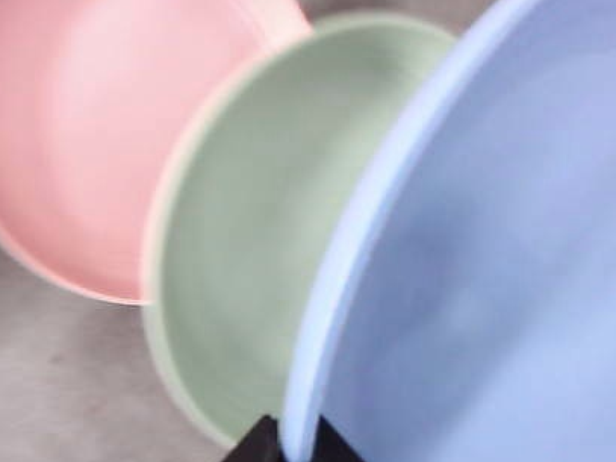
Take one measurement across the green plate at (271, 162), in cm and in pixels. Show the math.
True size: about 16.0 cm
Edges: (174, 399), (354, 13)
Apparent size = sqrt((354 - 174)^2 + (399 - 13)^2) = 426 px
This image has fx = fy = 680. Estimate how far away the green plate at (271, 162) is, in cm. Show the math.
Depth = focal length * true size / apparent size = 680 * 16.0 / 426 = 25.5 cm
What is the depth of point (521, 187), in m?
0.167
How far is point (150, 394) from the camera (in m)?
0.407
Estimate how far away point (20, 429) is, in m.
0.422
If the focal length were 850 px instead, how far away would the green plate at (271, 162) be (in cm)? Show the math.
Depth = focal length * true size / apparent size = 850 * 16.0 / 426 = 31.9 cm
